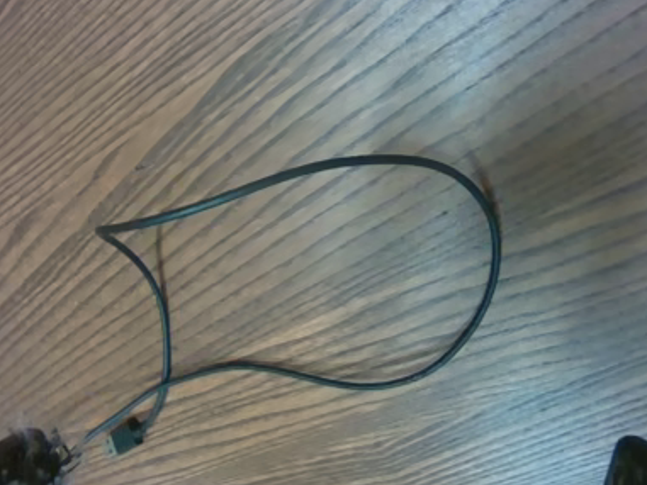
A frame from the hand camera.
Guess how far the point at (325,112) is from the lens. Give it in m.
Close to 0.238 meters.
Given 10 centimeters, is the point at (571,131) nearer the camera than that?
nope
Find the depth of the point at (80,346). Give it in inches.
12.8 inches.
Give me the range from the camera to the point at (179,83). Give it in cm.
Approximately 25.6 centimeters.
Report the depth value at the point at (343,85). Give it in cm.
About 23.2 centimeters.
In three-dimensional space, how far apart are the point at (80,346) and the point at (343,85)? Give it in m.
My estimate is 0.217 meters.
